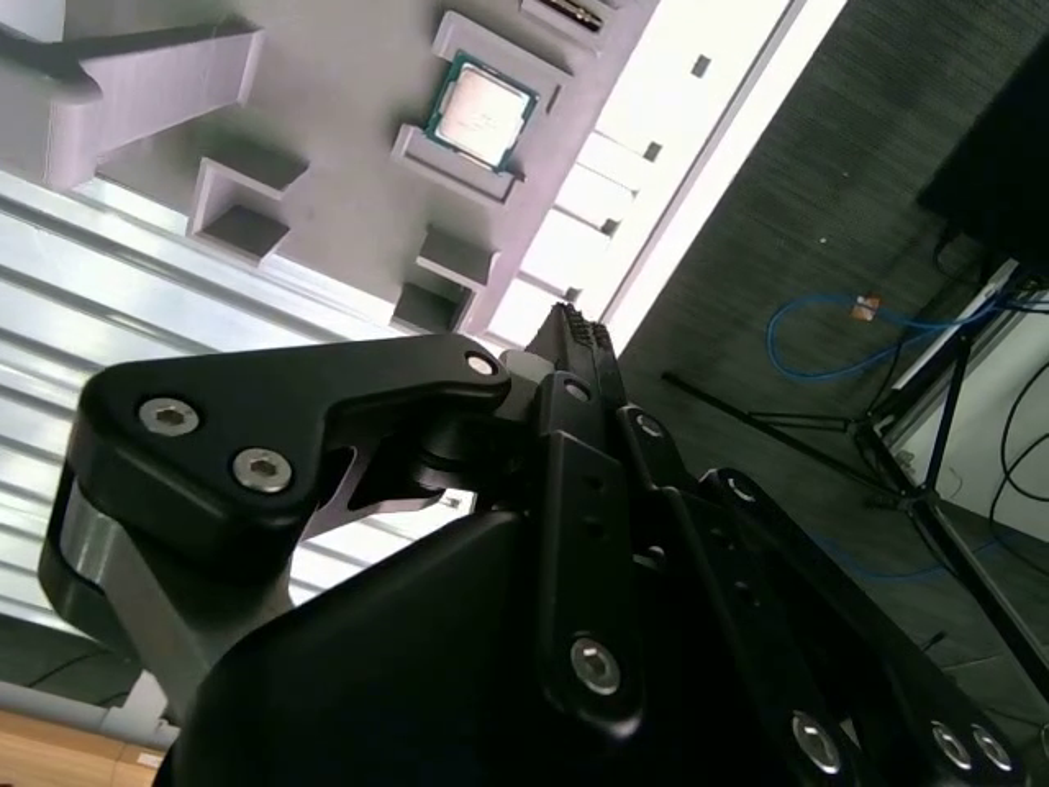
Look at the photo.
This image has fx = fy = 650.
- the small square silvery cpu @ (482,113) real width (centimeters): 4
